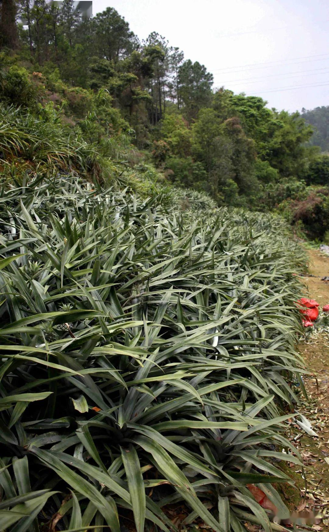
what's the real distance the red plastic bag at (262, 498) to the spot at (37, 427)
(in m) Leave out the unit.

1.14

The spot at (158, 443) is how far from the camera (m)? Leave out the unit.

1.87

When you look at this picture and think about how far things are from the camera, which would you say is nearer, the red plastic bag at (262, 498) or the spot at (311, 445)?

red plastic bag at (262, 498)

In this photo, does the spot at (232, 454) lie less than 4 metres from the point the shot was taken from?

Yes

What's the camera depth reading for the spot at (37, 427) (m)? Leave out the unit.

1.86

